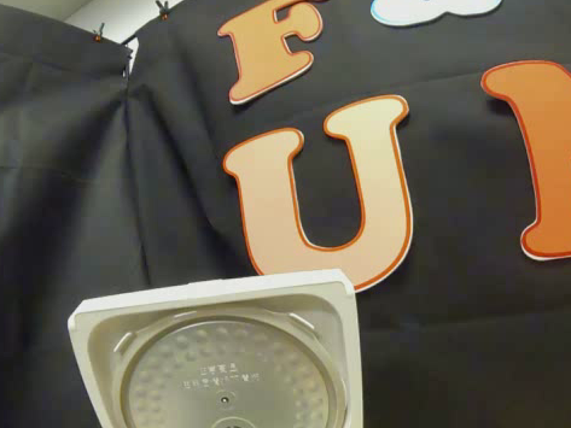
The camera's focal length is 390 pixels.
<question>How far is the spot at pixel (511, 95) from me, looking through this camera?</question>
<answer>~45.0cm</answer>
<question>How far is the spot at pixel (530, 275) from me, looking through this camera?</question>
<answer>~42.3cm</answer>
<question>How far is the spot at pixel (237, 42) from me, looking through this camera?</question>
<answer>~81.8cm</answer>
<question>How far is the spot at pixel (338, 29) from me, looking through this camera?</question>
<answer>~66.6cm</answer>
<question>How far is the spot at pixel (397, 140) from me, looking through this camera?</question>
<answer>~54.2cm</answer>
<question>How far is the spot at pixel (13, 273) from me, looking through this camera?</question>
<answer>~59.2cm</answer>
